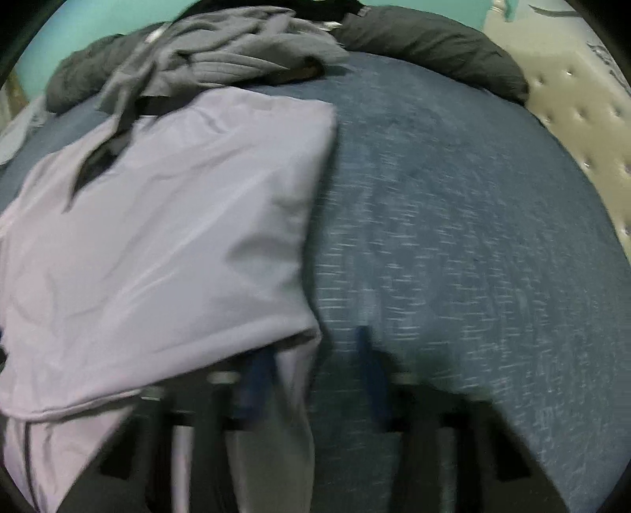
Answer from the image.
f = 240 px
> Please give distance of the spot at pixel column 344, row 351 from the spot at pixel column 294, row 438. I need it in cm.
5.1 centimetres
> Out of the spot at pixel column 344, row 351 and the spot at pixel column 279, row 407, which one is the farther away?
the spot at pixel column 344, row 351
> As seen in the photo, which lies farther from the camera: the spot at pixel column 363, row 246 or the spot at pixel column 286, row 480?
the spot at pixel column 363, row 246
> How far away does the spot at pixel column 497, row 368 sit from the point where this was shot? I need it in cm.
11.3 centimetres
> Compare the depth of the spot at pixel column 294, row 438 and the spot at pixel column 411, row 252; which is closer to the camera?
the spot at pixel column 294, row 438
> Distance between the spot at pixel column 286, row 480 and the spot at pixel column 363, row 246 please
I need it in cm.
13.8 centimetres
